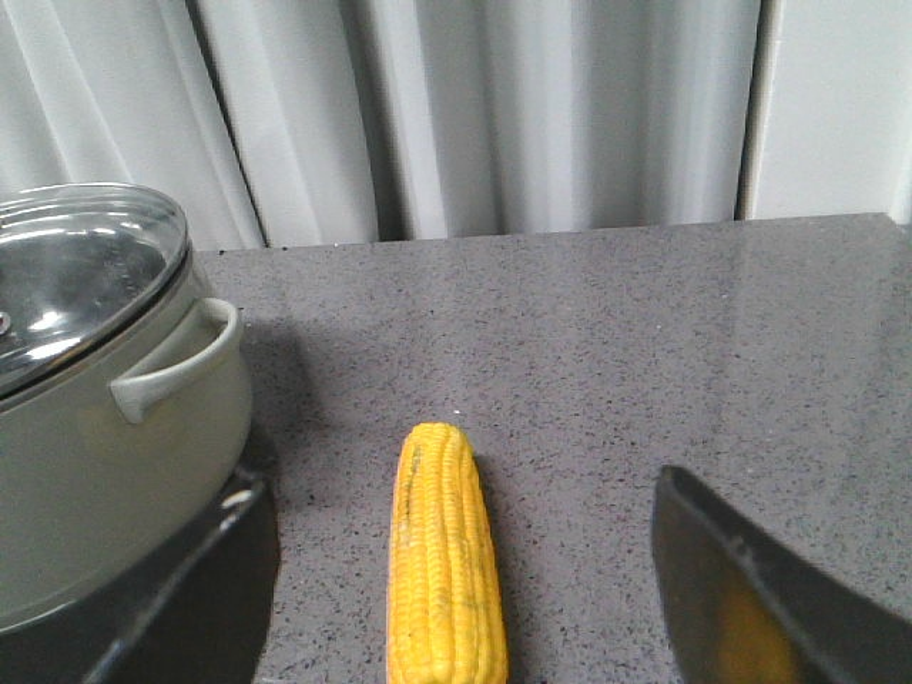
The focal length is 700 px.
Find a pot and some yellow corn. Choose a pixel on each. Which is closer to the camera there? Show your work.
Pot: pixel (124, 381), depth ≈ 31.0 cm
Yellow corn: pixel (445, 623), depth ≈ 27.5 cm
Depths: 27.5 < 31.0
Closer to the camera: yellow corn
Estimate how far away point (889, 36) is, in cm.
53.4
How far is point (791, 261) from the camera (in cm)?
56.3
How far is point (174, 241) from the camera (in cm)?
39.0
